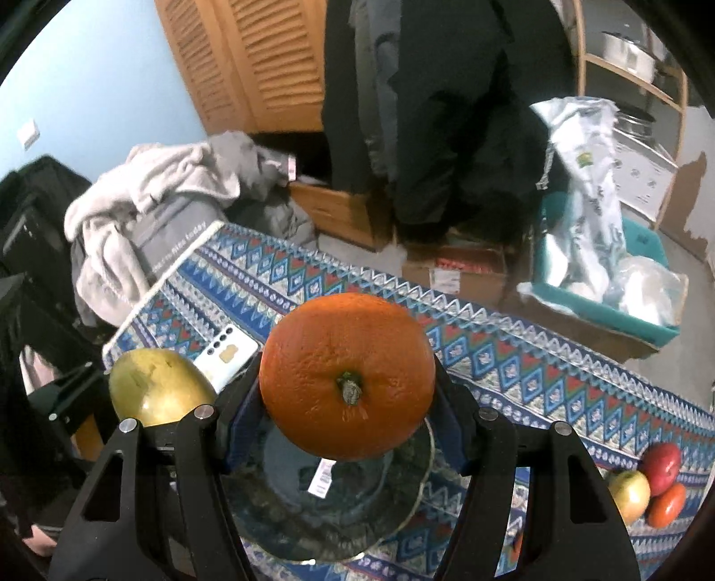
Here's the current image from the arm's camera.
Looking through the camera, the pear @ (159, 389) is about 0.111 m away.
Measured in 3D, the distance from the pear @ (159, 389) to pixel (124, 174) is 0.619 m.
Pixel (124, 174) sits 0.440 m from the camera.
